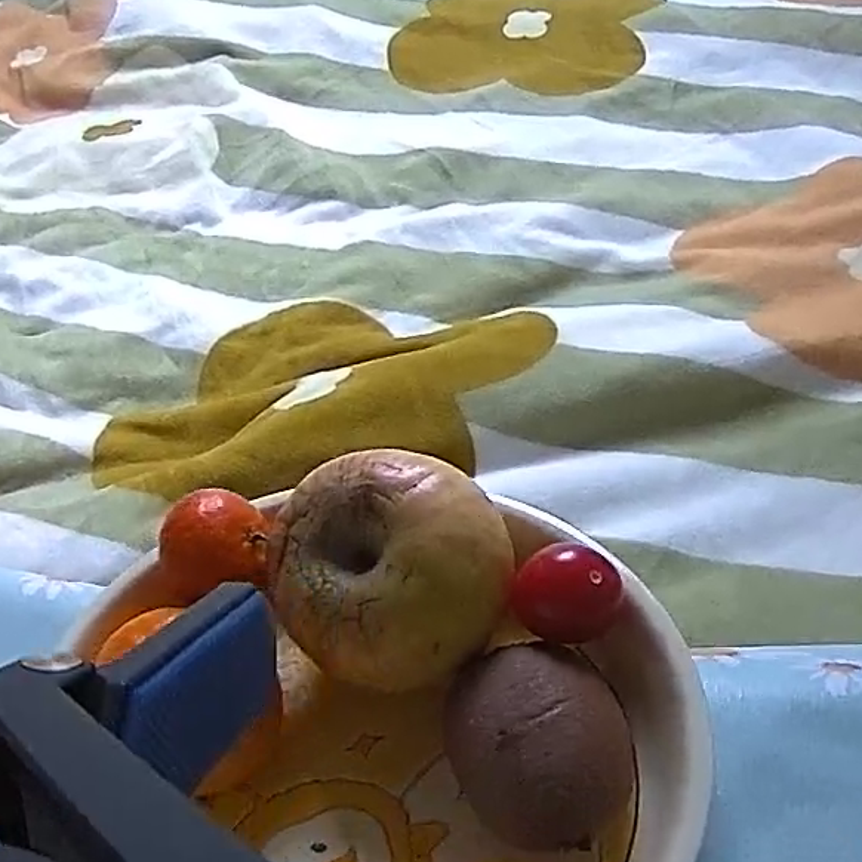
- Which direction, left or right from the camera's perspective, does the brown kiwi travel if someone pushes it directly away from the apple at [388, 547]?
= right
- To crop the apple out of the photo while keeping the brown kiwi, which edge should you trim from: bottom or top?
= top
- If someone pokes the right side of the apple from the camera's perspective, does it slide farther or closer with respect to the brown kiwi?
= farther
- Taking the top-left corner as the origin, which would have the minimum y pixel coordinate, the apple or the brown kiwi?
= the apple
